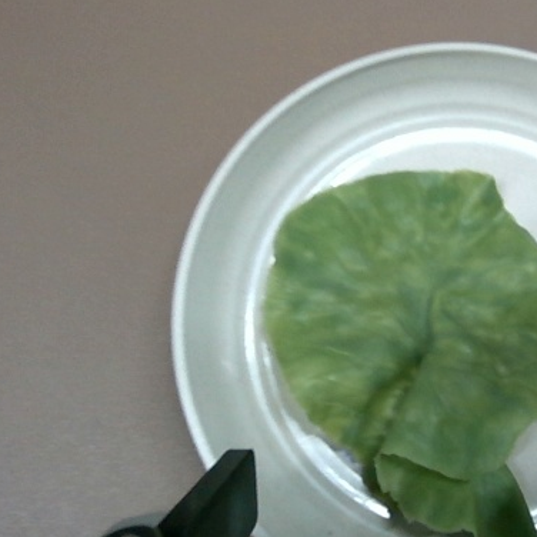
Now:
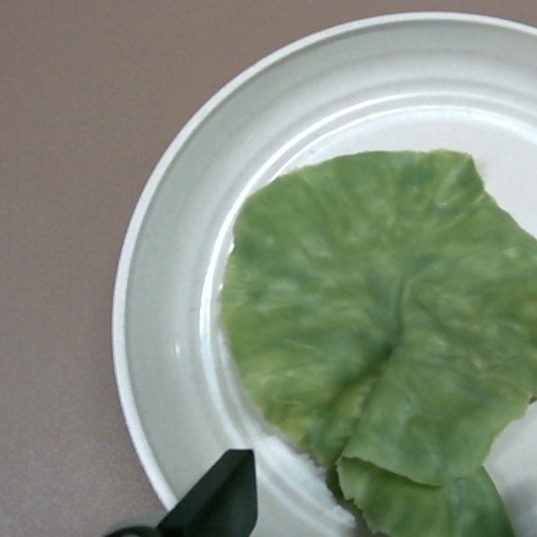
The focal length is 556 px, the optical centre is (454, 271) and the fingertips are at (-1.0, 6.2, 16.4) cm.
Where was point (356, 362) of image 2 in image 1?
[390, 367]
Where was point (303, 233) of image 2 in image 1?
[339, 247]
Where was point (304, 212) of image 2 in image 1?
[340, 227]
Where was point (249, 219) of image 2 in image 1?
[288, 234]
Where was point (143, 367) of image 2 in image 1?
[199, 371]
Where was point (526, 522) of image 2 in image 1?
out of view
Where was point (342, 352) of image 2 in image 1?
[377, 358]
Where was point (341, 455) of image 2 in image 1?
[379, 452]
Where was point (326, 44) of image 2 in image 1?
[361, 72]
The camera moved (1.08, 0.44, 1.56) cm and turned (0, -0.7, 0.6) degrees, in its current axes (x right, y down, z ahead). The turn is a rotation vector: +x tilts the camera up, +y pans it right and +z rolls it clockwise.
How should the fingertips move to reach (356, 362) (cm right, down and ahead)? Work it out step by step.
Match in image 1: (390, 367)
Lens distortion: small
Corrected for the turn = (390, 367) rotated by (0, 0.7, -0.6) degrees = (398, 368)
Parallax in x = 398 - 356 = 42 px
Pixels from centre = 398 - 454 = -56 px
Depth = (focal length · move right - pixels from centre · move ahead) / parallax = (556 · 1.08 - (-56) · 1.56) / 42 = (600.48 - (-87.36)) / 42 = 687.84 / 42 = 16.4 cm
Right of the camera = (x - centre x) · depth / focal length = (356 - 454) · 16.4 / 556 = -2.9 cm
Down from the camera = (y - centre y) · depth / focal length = (362 - 271) · 16.4 / 556 = 2.7 cm
From the fingertips = (right, down, depth) - fingertips = (-2.9, 2.7, 16.4) - (-1.0, 6.2, 16.4) = (-1.9, -3.5, 0.0) cm
Between the fingers? no
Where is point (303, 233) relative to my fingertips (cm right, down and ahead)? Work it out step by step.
Match in image 1: (339, 247)
Lens distortion: small
Corrected for the turn = (339, 247) rotated by (0, 0.7, -0.6) degrees = (346, 248)
Parallax in x = 346 - 303 = 43 px
Pixels from centre = 346 - 454 = -108 px
Depth = (focal length · move right - pixels from centre · move ahead) / parallax = (556 · 1.08 - (-108) · 1.56) / 43 = (600.48 - (-168.48)) / 43 = 768.96 / 43 = 17.9 cm
Right of the camera = (x - centre x) · depth / focal length = (303 - 454) · 17.9 / 556 = -4.9 cm
Down from the camera = (y - centre y) · depth / focal length = (233 - 271) · 17.9 / 556 = -1.2 cm
From the fingertips = (right, down, depth) - fingertips = (-4.9, -1.2, 17.9) - (-1.0, 6.2, 16.4) = (-3.9, -7.4, 1.5) cm
Between the fingers? no
